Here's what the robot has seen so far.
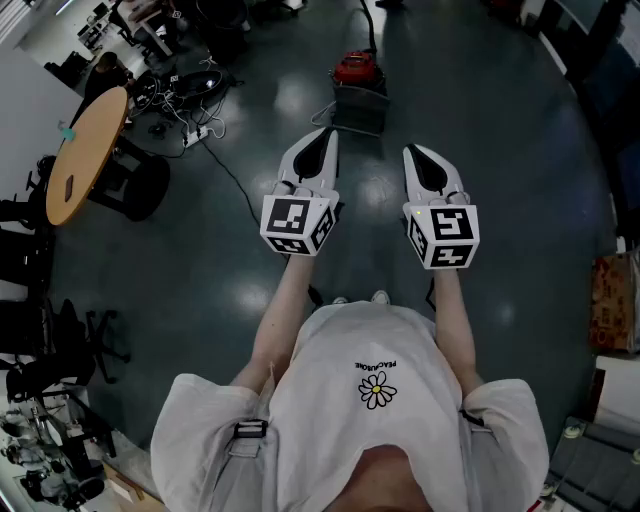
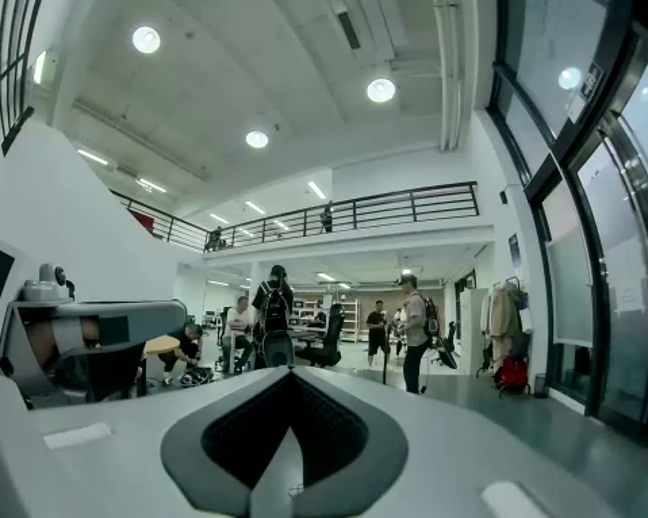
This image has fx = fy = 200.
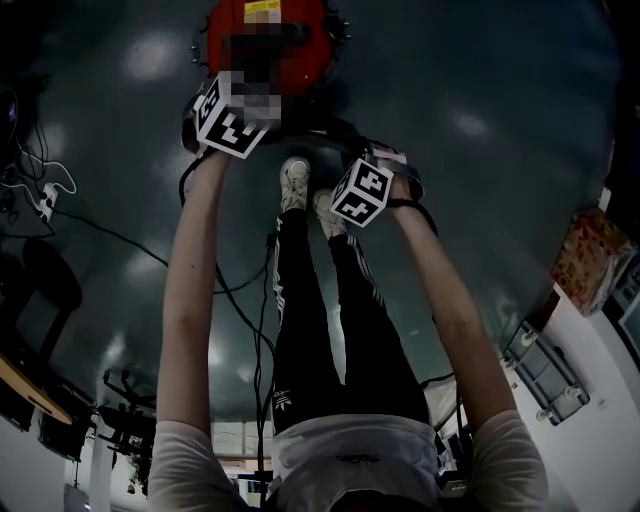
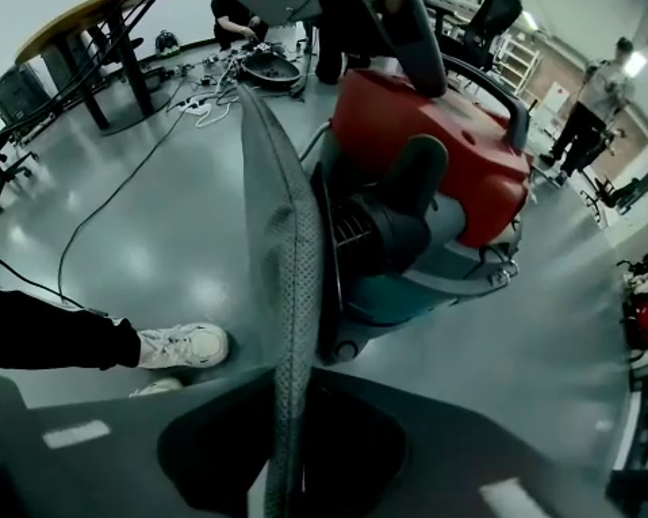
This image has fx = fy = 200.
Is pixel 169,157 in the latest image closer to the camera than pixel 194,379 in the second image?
yes
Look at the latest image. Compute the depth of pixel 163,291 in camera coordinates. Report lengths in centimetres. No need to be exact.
47
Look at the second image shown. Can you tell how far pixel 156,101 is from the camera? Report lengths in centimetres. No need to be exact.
340
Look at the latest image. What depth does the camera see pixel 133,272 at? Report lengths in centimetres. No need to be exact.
47
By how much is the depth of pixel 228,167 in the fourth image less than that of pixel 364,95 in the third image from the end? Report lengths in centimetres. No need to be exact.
335
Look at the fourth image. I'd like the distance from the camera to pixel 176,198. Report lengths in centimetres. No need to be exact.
60
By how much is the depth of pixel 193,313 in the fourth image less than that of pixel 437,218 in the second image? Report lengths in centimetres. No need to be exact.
342
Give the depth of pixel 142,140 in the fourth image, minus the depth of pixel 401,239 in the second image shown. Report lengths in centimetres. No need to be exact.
-313
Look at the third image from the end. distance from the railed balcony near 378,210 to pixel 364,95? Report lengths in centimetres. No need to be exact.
273
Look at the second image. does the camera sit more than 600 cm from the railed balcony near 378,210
no
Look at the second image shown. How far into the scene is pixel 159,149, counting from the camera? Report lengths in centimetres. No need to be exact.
473
